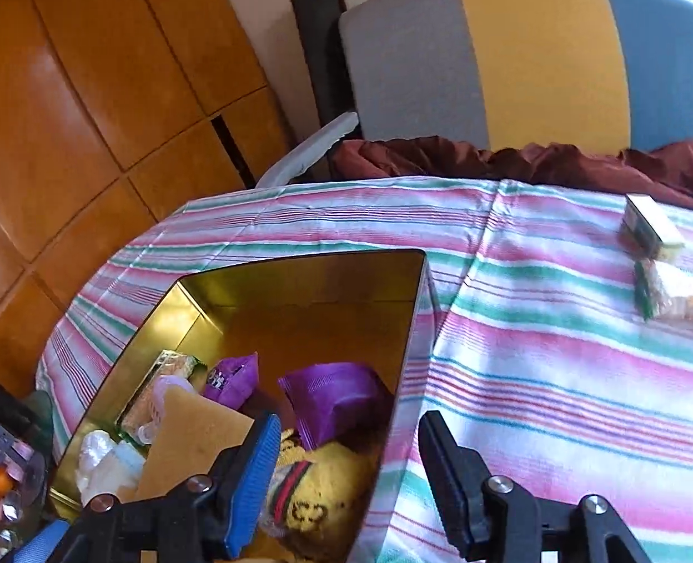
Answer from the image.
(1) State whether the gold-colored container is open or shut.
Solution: The gold-colored container is open.
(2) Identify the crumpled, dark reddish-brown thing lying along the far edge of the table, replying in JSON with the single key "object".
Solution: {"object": "cloth"}
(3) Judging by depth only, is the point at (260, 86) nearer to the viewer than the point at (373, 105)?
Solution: no
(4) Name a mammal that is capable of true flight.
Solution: A bat is a mammal capable of true flight.
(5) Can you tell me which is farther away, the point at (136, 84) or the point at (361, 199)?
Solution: the point at (136, 84)
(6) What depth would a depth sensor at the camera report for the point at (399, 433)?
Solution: ~14.8cm
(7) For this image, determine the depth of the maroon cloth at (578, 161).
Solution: ~30.4cm
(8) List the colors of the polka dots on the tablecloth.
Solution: The tablecloth has stripes rather than polka dots, in colors including pink, green, blue and white.
